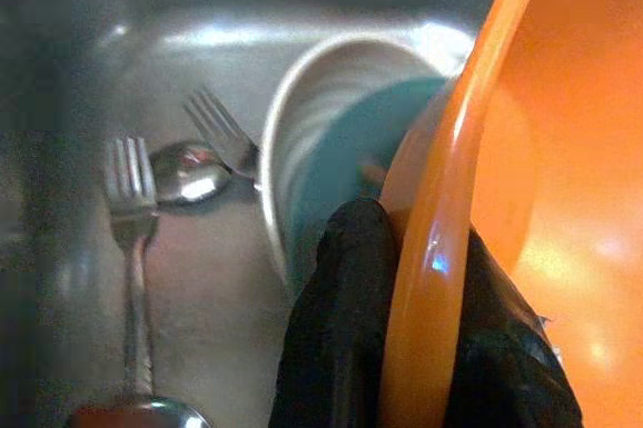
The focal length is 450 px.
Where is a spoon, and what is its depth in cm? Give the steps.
Location: (191, 175)
Edges: (154, 178), (224, 165)
Size in pixels = sqrt((224 - 154)^2 + (178 - 165)^2) = 71 px
Real size: about 3.5 cm
Depth = focal length * real size / size in pixels = 450 * 3.5 / 71 = 22.2 cm
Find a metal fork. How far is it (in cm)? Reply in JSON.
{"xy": [129, 177], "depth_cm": 22.0}
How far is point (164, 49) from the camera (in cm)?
25.2
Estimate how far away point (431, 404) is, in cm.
5.8
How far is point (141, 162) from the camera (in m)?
0.227
